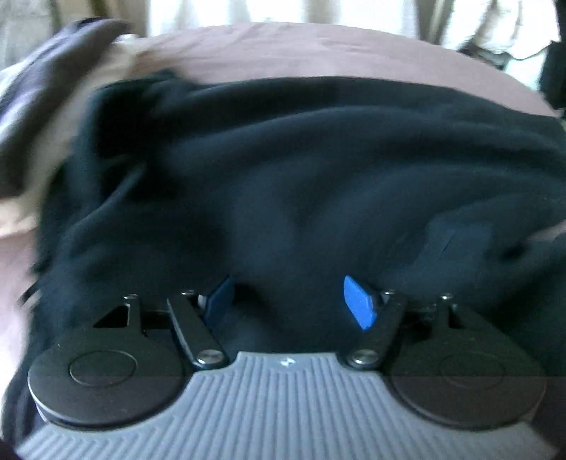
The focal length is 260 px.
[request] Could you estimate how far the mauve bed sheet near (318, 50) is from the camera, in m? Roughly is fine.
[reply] About 0.35 metres from the camera.
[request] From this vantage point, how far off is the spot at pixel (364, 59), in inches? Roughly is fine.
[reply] Its depth is about 14 inches.
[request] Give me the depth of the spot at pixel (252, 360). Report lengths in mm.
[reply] Around 62 millimetres.
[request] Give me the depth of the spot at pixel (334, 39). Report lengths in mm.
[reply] About 388 millimetres.
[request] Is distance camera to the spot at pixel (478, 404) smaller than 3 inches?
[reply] yes
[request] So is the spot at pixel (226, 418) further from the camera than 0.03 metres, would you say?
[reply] yes
